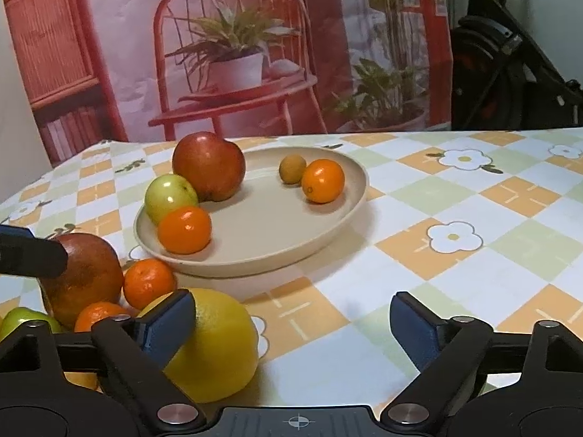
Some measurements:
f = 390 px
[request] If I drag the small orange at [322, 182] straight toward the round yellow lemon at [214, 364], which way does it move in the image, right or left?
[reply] Left.
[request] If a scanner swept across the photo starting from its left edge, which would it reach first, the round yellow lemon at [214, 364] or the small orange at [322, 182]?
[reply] The round yellow lemon.
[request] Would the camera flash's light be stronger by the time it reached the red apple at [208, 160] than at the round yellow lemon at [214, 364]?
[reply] No.
